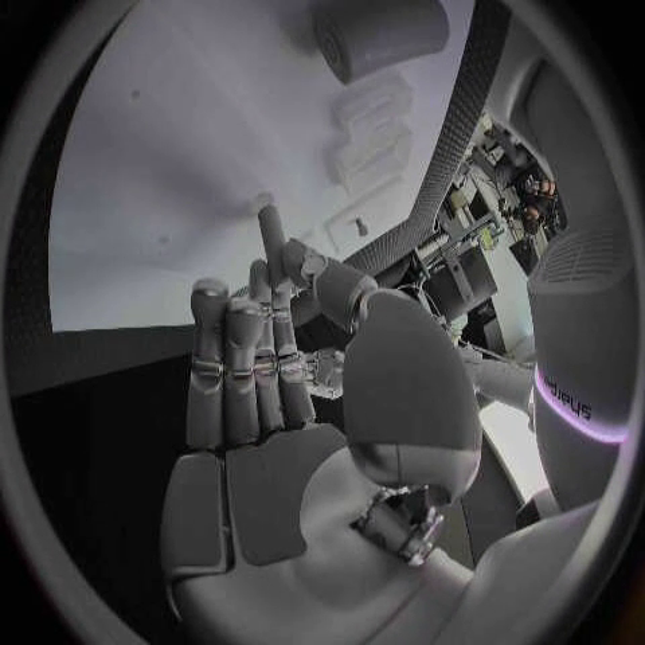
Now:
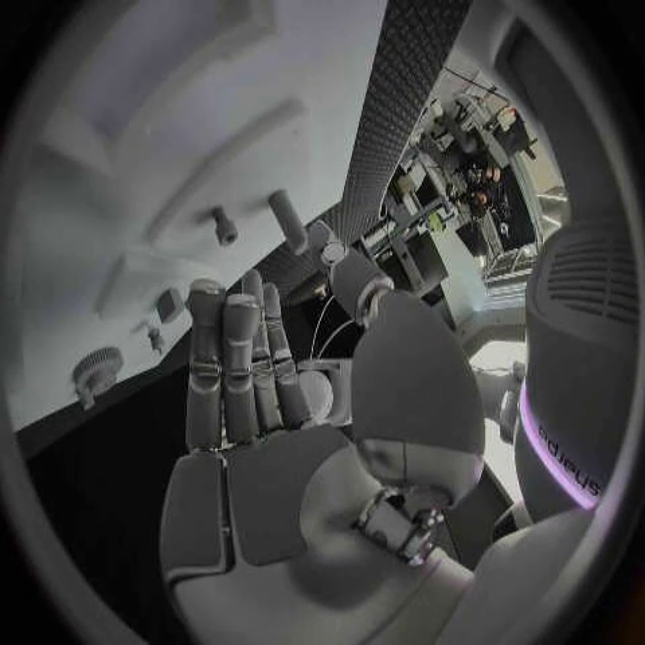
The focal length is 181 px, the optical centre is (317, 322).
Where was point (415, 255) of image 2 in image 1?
[467, 269]
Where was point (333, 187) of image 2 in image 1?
[405, 209]
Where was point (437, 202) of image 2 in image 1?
[487, 217]
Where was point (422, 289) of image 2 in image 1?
[471, 302]
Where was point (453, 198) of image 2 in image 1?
[506, 213]
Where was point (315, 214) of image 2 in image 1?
[388, 227]
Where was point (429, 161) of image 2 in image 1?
[481, 175]
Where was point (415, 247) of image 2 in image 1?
[467, 261]
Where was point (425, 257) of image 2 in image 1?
[476, 271]
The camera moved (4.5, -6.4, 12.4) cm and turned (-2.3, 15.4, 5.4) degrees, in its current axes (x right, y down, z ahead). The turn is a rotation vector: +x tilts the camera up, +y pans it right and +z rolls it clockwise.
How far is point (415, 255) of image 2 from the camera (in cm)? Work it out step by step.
In image 1: (467, 269)
Lens distortion: too large to triangulate
Depth by eye ≈ 111.1 cm
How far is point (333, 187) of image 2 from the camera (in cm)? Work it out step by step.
In image 1: (405, 209)
Lens distortion: too large to triangulate
Depth by eye ≈ 18.8 cm
